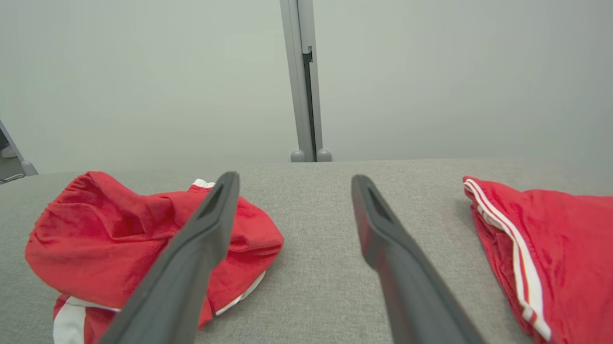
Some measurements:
What's the camera's distance to the surface at (241, 276)? Reply in plain English. Answer: The camera depth at the surface at (241, 276) is 0.233 m.
Would the surface at (313, 273) be more than 0.18 m from the camera in this shot? (Y/N) Answer: Y.
Where along the depth axis is the surface at (559, 241), counting from the camera? Reply in plain English. Answer: The camera is separated from the surface at (559, 241) by 0.243 m.
What's the length of the vector from the surface at (18, 11) to the surface at (559, 241)? Reply in plain English. Answer: The straight-line distance between the surface at (18, 11) and the surface at (559, 241) is 1.154 m.
Let me know the depth of the surface at (18, 11). Reply in plain English. Answer: The range from the camera to the surface at (18, 11) is 0.672 m.
Distance of the surface at (66, 34) from camera < 2 m? (Y/N) Answer: Y.
The surface at (162, 53) to the surface at (49, 19), how far? Reply in plain English. Answer: The segment joining the surface at (162, 53) and the surface at (49, 19) has a length of 0.313 m.
